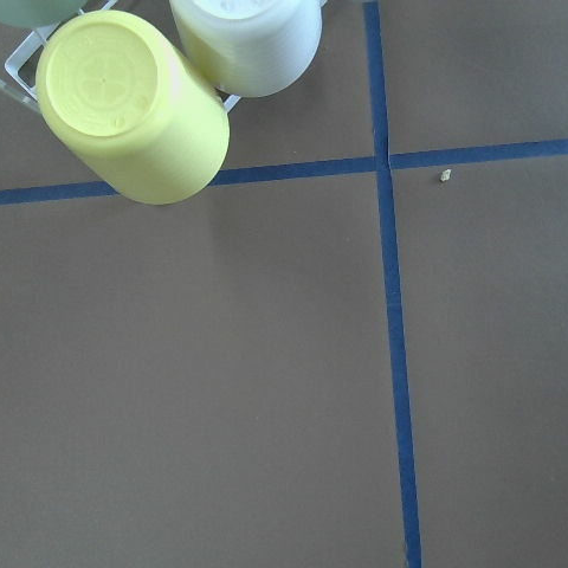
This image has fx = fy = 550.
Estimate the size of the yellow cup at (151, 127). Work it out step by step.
Physical span ≈ 9.7 cm
Endpoints: (56, 33), (208, 184)
Span in pixels = √((208 − 56)² + (184 − 33)²) = 214 px
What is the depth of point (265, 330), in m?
0.36
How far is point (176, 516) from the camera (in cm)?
37.0
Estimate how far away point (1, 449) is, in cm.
37.6
